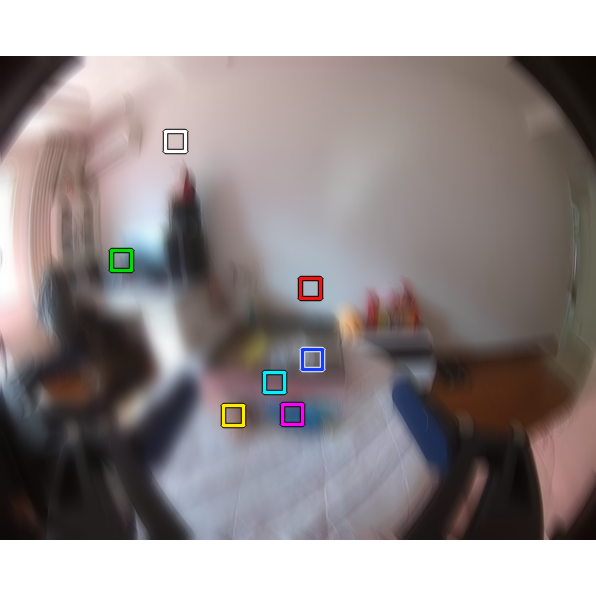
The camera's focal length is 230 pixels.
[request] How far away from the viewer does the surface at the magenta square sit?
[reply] approximately 33.2 centimetres
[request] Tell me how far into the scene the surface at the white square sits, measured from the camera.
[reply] approximately 133.6 centimetres
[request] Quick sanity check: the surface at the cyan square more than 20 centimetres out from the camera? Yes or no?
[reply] yes
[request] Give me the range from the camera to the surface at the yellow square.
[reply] approximately 33.0 centimetres
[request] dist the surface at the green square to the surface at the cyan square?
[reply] approximately 217.9 centimetres
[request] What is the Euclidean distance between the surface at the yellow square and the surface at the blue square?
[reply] approximately 18.2 centimetres
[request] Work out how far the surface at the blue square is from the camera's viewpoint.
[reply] approximately 43.3 centimetres
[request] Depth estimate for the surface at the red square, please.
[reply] approximately 158.9 centimetres
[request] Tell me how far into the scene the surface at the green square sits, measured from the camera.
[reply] approximately 171.8 centimetres
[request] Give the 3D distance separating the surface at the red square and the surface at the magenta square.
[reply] approximately 130.2 centimetres
